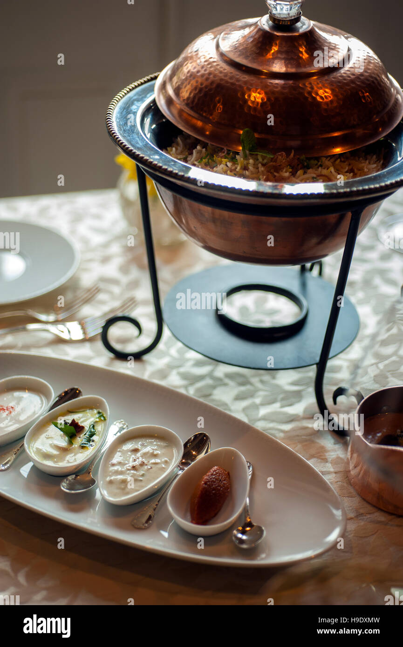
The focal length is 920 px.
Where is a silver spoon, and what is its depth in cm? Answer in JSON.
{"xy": [187, 459], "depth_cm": 87.1}
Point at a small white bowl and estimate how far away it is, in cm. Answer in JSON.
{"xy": [54, 416], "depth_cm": 89.6}
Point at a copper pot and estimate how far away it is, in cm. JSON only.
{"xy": [258, 230], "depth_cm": 88.8}
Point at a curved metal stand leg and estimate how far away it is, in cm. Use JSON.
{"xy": [334, 316], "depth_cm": 93.9}
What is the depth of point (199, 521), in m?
0.805
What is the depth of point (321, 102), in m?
0.873
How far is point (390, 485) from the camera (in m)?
0.852
